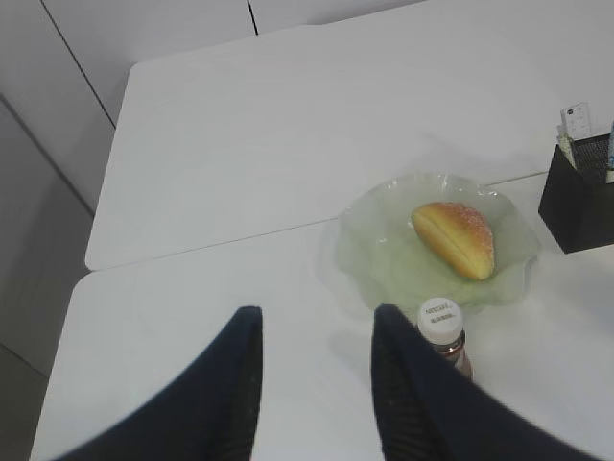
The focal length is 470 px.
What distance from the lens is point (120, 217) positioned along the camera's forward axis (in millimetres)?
733

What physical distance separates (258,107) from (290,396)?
54.8cm

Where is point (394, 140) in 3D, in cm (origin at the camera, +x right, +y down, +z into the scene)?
(13.6, -11.6, 74.0)

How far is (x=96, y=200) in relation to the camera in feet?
4.481

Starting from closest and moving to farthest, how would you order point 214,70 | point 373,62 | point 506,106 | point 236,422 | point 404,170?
point 236,422
point 404,170
point 506,106
point 373,62
point 214,70

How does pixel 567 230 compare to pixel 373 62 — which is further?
pixel 373 62

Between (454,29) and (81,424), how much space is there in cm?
89.2

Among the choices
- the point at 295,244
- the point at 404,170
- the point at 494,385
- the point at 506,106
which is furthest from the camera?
the point at 506,106

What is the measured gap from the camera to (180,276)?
2.060ft

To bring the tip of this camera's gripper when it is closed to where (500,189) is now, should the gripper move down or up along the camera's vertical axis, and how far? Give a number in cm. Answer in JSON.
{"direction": "up", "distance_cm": 6.6}

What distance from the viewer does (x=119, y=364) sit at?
1.815ft

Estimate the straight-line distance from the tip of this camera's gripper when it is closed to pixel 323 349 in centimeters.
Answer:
41.5

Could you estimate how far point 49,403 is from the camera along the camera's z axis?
535mm

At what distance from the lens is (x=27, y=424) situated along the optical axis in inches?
43.55

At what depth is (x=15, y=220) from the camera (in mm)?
1123

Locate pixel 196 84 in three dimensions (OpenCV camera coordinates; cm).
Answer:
(-22.7, -26.5, 96.4)

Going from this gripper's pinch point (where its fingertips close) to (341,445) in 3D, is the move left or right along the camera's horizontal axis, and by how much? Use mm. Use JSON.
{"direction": "right", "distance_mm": 29}

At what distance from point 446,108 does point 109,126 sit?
834 mm

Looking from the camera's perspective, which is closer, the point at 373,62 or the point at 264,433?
the point at 264,433

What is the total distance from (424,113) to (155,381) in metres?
0.558

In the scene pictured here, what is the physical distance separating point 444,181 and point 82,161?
1.017 meters

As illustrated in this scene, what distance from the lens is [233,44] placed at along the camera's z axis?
105.5cm

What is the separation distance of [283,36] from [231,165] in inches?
16.22

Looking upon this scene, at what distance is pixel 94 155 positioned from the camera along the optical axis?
4.095 ft

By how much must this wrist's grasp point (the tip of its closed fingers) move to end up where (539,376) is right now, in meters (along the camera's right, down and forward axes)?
(0.222, 0.125, 0.339)

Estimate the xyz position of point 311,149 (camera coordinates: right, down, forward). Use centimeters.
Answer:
(0.6, -10.6, 76.2)

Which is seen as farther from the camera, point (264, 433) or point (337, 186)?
point (337, 186)
